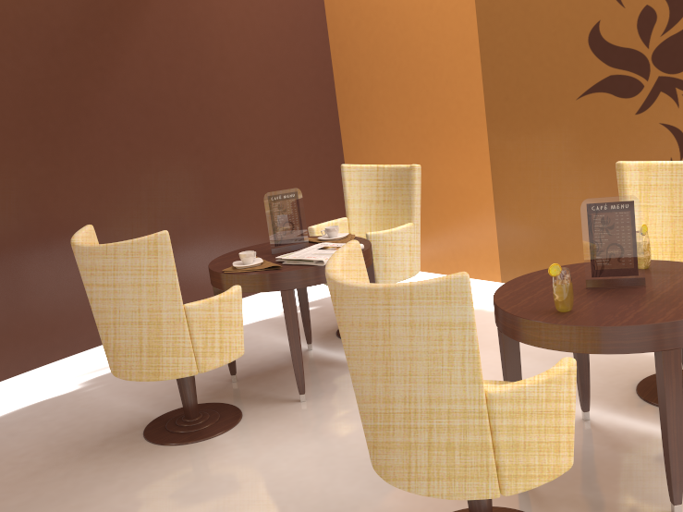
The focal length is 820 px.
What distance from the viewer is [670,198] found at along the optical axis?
3.78 m

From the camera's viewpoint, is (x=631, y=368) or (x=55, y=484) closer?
(x=55, y=484)

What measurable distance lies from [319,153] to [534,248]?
1.95 meters

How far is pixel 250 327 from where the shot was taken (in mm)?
5559

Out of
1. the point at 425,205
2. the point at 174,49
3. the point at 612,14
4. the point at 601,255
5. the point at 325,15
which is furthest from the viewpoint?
the point at 325,15

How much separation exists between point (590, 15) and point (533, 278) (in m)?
1.99

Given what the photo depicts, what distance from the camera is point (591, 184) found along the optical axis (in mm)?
4733

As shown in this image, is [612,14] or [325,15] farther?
[325,15]

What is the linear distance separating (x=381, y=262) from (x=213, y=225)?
5.08ft

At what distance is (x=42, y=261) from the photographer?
16.2ft

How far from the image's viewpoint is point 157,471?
356 centimetres

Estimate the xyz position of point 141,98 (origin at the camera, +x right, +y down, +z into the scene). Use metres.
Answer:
(-1.29, -1.02, 5.33)

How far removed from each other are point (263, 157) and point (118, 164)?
1.14 m

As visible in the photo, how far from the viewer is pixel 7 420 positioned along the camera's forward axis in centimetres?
442

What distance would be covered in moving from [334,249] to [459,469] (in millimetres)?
2049

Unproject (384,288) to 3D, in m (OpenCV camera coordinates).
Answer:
(0.11, 0.09, 2.17)

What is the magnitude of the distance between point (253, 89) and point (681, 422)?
13.4 feet

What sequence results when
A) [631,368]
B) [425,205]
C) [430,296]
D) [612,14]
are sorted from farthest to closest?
[425,205] → [612,14] → [631,368] → [430,296]

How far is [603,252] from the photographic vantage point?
117 inches

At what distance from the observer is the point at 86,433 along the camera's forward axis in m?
4.09

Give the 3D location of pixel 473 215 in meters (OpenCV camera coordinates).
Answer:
(0.90, -0.27, 5.52)

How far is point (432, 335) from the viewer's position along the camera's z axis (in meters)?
2.15
